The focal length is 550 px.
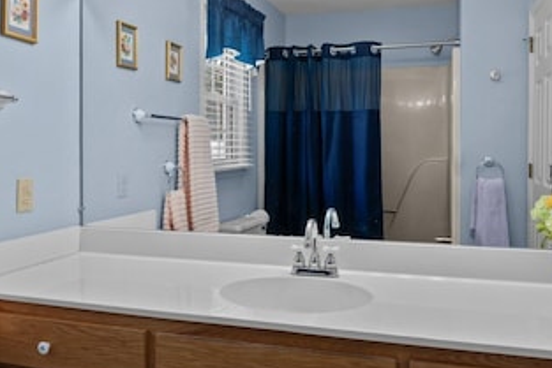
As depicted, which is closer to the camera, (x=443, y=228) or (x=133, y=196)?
(x=443, y=228)

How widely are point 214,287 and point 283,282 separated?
0.21 meters

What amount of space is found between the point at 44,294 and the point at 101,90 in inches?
34.0

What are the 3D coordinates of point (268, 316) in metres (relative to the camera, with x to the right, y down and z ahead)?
(-0.02, 0.31, 1.31)

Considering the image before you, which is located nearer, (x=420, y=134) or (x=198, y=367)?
(x=198, y=367)

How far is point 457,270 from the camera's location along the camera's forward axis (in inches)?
66.9

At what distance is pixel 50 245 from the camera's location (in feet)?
6.43

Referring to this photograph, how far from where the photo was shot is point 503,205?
66.4 inches

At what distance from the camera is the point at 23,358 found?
1.53 m

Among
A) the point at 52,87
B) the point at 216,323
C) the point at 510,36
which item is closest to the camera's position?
the point at 216,323

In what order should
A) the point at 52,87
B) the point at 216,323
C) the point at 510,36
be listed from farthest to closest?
the point at 52,87
the point at 510,36
the point at 216,323

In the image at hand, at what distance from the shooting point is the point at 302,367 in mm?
1268

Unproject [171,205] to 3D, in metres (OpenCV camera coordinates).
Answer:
(-0.38, 0.07, 2.05)

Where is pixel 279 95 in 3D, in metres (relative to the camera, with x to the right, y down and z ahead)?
(0.01, -0.31, 1.89)

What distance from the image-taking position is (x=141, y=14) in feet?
6.67

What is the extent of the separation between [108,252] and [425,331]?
1286mm

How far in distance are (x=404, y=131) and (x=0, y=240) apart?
133 centimetres

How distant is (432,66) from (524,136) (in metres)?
0.35

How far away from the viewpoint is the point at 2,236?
178 centimetres

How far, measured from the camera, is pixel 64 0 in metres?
2.00

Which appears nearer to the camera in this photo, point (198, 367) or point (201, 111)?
point (198, 367)

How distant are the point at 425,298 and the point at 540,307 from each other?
10.8 inches

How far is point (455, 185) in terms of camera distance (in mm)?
1729
